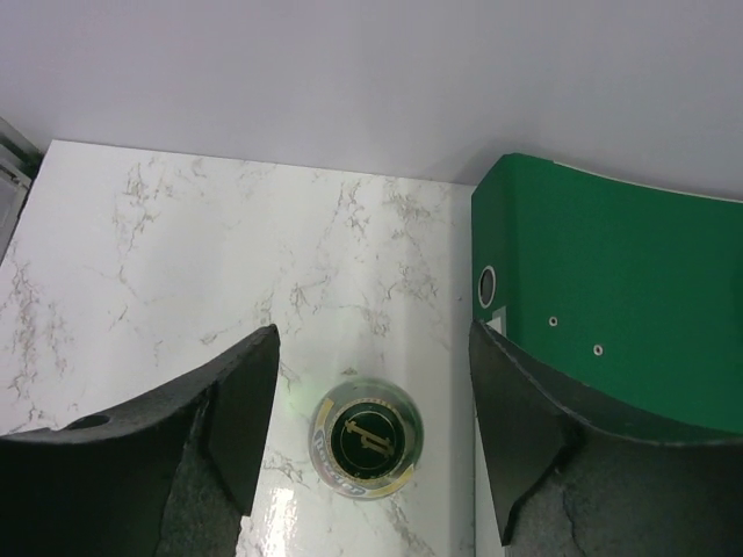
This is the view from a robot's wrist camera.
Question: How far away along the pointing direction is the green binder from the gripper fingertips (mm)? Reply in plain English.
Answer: The along-axis distance from the fingertips to the green binder works out to 113 millimeters.

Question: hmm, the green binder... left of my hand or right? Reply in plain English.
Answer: Measured against the claw, the green binder lies right.

